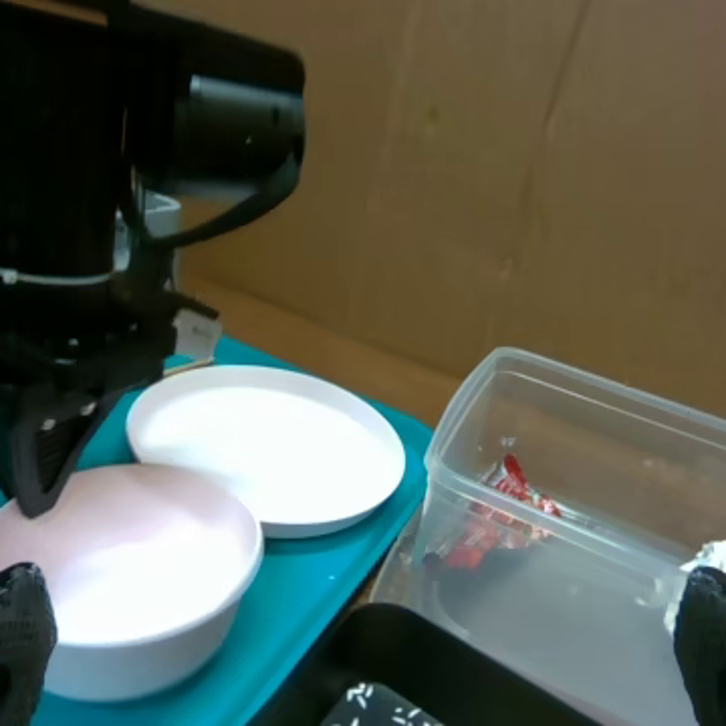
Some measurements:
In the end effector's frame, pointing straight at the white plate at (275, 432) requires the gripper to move down.
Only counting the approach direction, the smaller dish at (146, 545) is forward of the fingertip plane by 18.5 cm.
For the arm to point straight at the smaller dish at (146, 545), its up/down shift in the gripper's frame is 14.8 cm down.
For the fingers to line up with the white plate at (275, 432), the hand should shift 6.4 cm left.
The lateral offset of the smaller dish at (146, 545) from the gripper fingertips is 10.8 cm left.
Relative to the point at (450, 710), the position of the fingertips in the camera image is higher.
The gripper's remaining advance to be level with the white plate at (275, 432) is 33.5 cm.
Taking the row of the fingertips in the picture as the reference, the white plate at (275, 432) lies above it.
